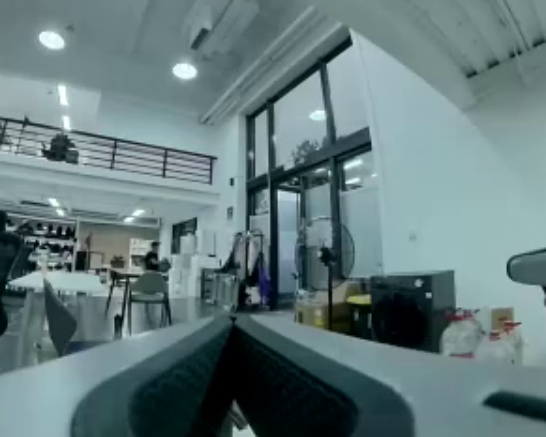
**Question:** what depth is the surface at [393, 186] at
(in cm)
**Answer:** 321

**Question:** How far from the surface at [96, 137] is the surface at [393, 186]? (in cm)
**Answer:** 585

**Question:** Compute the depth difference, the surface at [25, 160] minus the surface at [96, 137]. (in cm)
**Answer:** -111

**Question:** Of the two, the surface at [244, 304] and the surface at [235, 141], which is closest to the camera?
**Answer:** surface at [244, 304]

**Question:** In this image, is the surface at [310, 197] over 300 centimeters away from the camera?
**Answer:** yes

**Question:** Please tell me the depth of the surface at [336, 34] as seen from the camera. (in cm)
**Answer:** 392

